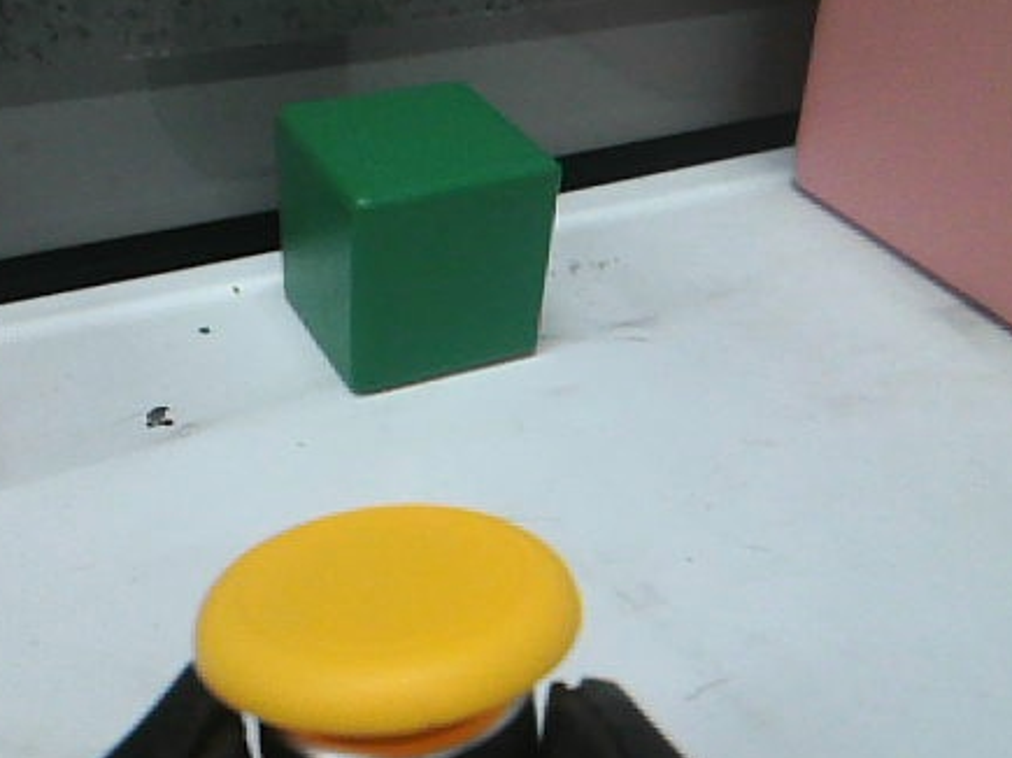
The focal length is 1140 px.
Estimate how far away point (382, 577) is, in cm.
11.1
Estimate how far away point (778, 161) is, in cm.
35.8
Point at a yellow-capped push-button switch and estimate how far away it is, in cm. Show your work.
Position in the image: (382, 619)
Edge pixels: (195, 646), (579, 598)
Size in pixels = sqrt((579 - 195)^2 + (646 - 598)^2) = 387 px
Actual size ≈ 3.6 cm
Depth = focal length * actual size / size in pixels = 1140 * 3.6 / 387 = 10.6 cm
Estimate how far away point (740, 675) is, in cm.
20.7
